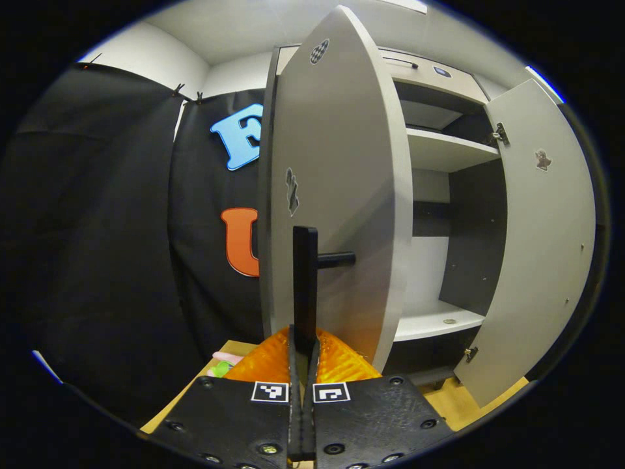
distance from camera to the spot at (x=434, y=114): 20.2 cm
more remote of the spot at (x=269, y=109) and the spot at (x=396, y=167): the spot at (x=269, y=109)
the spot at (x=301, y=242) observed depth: 10.1 cm
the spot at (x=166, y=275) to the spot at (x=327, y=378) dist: 41.5 cm
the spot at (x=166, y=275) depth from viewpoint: 34.6 cm
